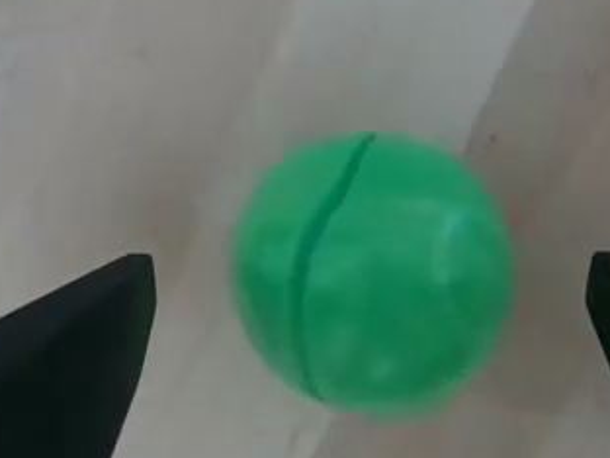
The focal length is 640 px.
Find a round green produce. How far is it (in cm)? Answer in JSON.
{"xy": [370, 274], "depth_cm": 9.1}
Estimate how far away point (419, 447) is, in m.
0.14
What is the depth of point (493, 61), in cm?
13.1
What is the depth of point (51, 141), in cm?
13.1
